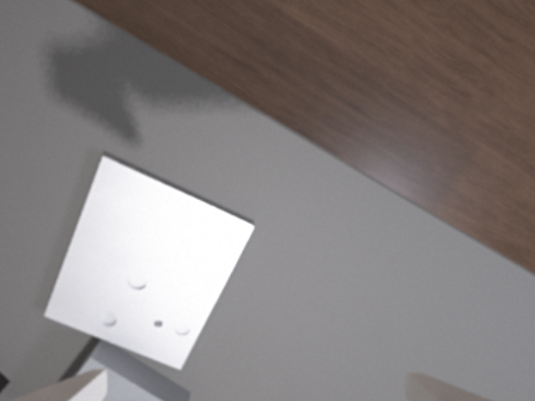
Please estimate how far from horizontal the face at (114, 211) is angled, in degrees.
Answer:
0
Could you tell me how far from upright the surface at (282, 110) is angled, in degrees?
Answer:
90
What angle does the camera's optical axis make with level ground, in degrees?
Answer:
77
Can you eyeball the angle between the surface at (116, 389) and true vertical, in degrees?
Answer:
90
